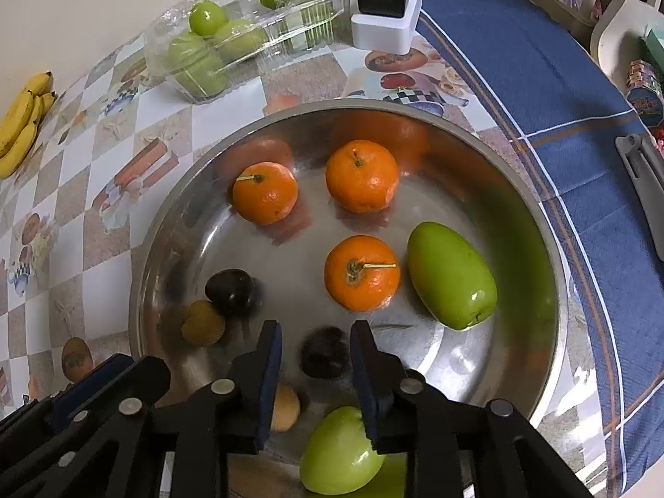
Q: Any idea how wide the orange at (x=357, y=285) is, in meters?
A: approximately 0.036 meters
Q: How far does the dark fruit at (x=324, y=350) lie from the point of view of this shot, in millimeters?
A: approximately 147 millimeters
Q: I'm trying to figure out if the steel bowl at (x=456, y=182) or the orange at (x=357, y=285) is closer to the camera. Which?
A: the orange
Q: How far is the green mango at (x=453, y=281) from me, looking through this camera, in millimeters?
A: approximately 123 millimeters
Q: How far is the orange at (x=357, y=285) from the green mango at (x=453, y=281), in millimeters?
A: approximately 43 millimeters
